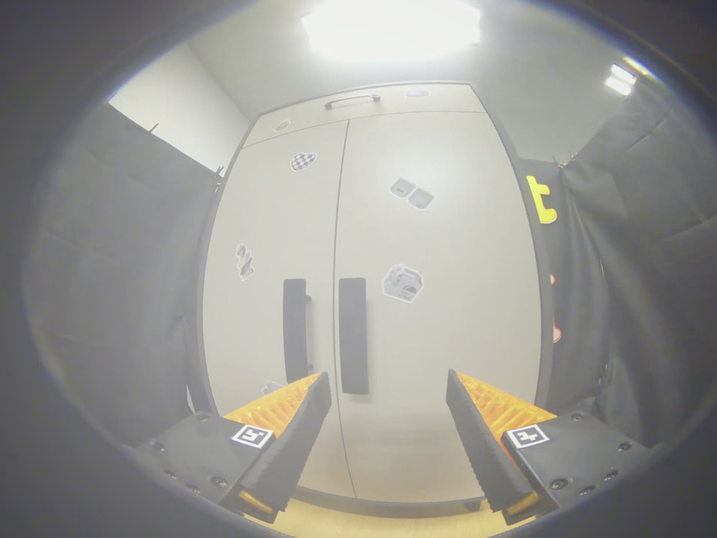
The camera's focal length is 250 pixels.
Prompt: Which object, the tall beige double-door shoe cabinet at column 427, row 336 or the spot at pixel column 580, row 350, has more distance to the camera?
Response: the spot at pixel column 580, row 350

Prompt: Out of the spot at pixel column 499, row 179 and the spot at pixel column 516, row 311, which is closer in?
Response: the spot at pixel column 516, row 311

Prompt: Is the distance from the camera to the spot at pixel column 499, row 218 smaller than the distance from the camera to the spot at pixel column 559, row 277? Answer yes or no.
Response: yes

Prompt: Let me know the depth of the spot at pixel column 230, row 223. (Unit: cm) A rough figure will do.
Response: about 40 centimeters

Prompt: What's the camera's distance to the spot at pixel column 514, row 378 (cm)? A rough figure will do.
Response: about 21 centimeters

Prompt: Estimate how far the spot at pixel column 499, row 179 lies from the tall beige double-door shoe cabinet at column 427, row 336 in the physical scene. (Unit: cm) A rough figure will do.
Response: about 26 centimeters

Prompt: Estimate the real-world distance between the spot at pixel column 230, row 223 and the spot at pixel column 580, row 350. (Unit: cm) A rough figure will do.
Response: about 111 centimeters

